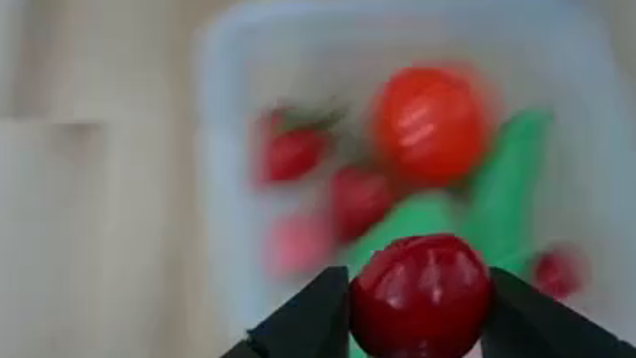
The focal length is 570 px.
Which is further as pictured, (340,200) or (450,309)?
(340,200)

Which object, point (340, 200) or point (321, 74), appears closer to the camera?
point (340, 200)

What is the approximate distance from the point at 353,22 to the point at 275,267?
15.2 cm

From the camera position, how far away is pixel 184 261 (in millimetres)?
278

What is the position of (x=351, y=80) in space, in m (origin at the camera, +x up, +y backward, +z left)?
(0.055, -0.323, -0.020)

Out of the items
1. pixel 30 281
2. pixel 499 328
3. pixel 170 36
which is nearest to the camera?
pixel 499 328

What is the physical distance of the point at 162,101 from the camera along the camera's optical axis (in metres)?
0.31

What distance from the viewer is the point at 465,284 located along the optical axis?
10.0 cm

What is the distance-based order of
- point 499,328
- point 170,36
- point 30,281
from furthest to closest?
point 170,36, point 30,281, point 499,328

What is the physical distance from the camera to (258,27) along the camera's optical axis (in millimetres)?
323

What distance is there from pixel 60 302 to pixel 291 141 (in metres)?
0.13

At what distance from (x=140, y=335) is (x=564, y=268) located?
8.00 inches

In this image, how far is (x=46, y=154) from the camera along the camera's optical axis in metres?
0.29

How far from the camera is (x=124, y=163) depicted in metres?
0.29

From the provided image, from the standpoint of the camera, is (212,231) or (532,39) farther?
(532,39)

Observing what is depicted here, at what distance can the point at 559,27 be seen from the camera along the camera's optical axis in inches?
13.86

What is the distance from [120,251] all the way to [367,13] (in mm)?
187

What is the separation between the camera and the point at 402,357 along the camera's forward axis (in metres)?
0.10

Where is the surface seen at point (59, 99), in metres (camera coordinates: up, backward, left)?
(0.040, -0.301, 0.131)

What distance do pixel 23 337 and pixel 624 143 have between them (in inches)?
13.20

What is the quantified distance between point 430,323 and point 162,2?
0.28 meters

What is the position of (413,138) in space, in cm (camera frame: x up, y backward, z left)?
(1.9, -26.3, -4.4)

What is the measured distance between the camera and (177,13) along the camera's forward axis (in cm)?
32.7
